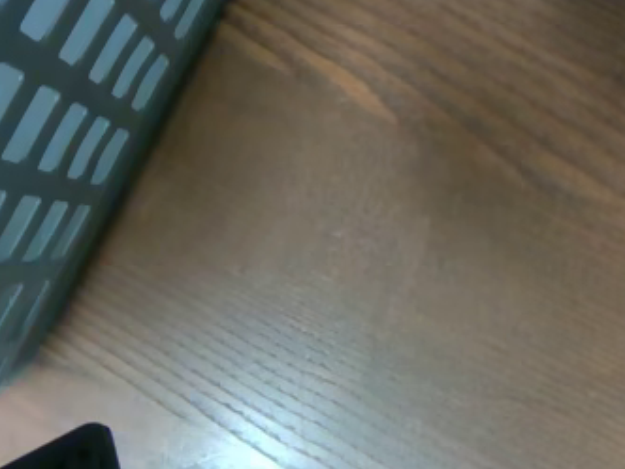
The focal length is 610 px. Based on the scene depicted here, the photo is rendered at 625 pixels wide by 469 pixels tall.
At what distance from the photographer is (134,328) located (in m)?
0.322

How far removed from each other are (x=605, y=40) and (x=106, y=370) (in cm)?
30.5

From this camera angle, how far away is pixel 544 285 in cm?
29.4

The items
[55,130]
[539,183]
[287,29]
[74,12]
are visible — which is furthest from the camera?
[287,29]

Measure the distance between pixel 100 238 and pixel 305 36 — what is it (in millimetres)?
146

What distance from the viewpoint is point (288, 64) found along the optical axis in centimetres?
32.1

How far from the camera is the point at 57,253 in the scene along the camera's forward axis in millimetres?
288

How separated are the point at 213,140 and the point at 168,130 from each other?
0.078 feet

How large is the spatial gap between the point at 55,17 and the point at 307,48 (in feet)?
0.484

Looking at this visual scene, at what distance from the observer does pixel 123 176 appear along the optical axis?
1.035 feet

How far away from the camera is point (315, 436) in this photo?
30.5cm

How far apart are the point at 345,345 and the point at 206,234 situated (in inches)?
3.54

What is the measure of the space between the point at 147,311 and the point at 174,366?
0.100 feet

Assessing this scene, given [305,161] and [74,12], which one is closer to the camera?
[74,12]

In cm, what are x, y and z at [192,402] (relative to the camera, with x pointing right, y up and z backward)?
(-5.8, -8.4, -31.5)

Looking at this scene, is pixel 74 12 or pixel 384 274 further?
pixel 384 274

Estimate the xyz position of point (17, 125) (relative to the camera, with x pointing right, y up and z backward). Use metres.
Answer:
(-0.091, 0.034, -0.207)

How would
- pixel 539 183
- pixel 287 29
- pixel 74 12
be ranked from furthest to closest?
pixel 287 29
pixel 539 183
pixel 74 12

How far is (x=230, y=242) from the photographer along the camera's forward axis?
0.319 m

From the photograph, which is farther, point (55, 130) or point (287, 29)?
point (287, 29)

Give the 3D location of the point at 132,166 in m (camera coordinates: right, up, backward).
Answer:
(-0.089, 0.034, -0.325)

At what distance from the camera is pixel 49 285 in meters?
0.297

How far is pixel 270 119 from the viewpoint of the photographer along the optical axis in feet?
1.051
